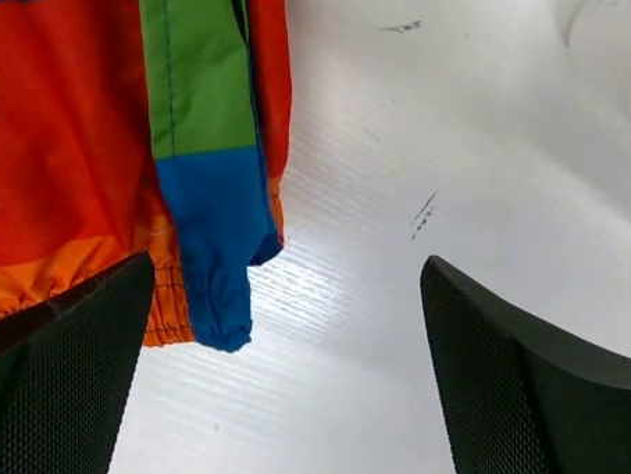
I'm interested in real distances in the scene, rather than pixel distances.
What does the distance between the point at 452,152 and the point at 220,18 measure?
11.0 centimetres

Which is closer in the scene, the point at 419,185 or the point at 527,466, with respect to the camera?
the point at 527,466

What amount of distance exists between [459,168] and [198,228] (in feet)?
0.371

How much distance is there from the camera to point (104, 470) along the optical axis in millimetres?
121

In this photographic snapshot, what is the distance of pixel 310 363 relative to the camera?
0.259 metres

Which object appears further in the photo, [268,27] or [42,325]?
[268,27]

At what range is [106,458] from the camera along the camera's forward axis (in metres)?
0.122

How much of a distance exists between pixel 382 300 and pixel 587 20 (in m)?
0.138

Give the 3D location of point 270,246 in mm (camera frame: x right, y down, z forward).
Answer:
(-16, 3, 191)

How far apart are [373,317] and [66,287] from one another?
13.3 centimetres

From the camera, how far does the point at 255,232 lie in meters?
0.167

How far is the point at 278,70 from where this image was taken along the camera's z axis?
168 mm

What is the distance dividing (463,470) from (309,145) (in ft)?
0.420

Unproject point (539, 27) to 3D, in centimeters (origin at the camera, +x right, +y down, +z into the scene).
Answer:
(8.3, -7.8, 19.9)

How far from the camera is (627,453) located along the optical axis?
57mm

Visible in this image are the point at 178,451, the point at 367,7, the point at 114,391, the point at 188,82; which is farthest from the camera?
the point at 178,451

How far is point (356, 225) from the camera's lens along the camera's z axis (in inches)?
8.93

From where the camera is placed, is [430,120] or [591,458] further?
[430,120]

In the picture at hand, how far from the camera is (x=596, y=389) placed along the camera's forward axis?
6.3cm

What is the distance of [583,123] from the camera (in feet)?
0.720

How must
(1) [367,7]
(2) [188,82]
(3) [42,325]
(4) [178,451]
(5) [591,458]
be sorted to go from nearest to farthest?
(5) [591,458] → (3) [42,325] → (2) [188,82] → (1) [367,7] → (4) [178,451]

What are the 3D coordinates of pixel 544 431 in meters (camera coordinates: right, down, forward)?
(0.031, 0.026, 0.076)

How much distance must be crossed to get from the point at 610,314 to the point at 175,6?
0.245 m
